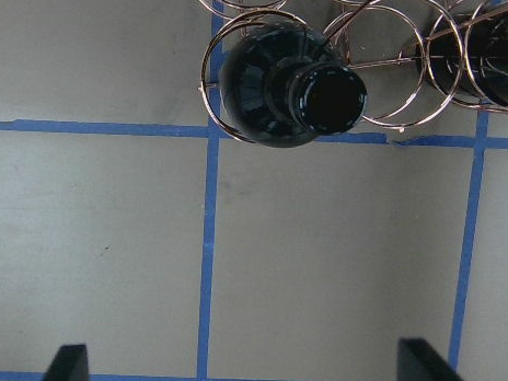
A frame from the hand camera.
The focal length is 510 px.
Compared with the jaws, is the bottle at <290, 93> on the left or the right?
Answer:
right
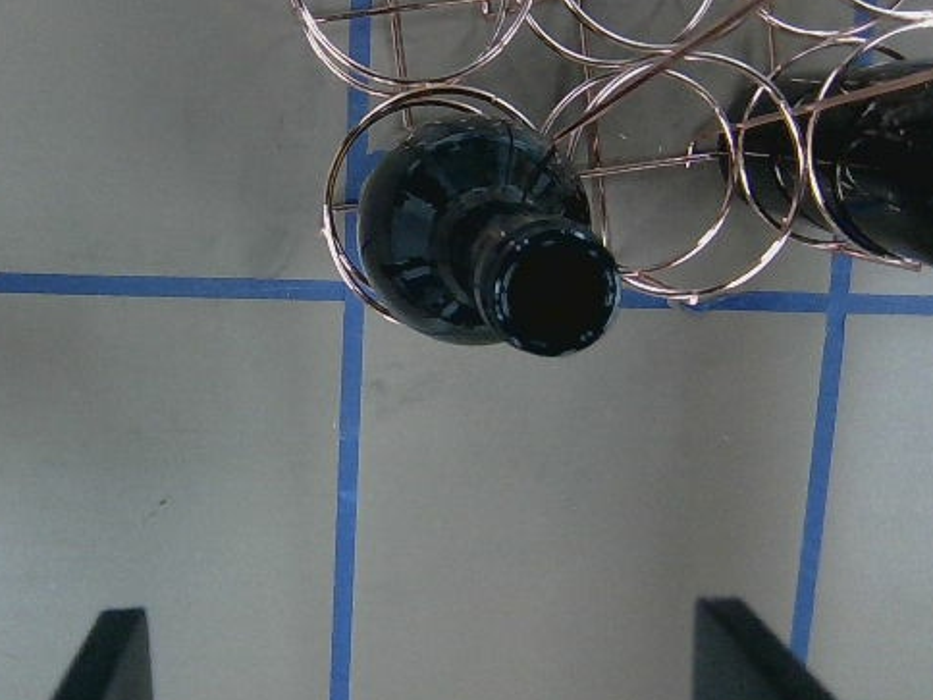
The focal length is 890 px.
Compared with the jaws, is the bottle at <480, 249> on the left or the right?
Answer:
right
